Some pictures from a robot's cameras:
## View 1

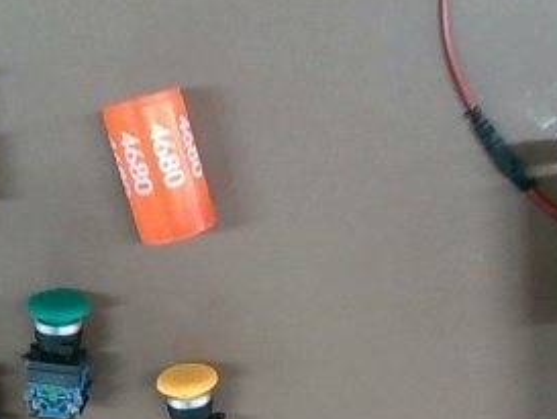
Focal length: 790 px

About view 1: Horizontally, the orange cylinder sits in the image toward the left.
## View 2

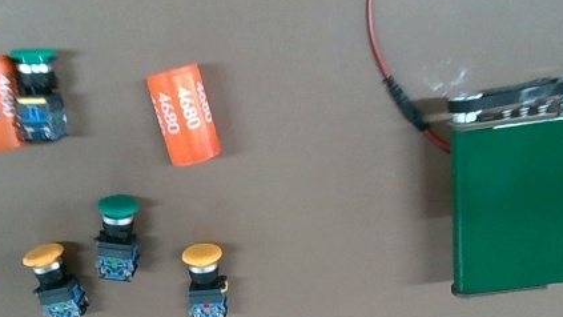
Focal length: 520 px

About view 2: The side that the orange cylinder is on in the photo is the left.
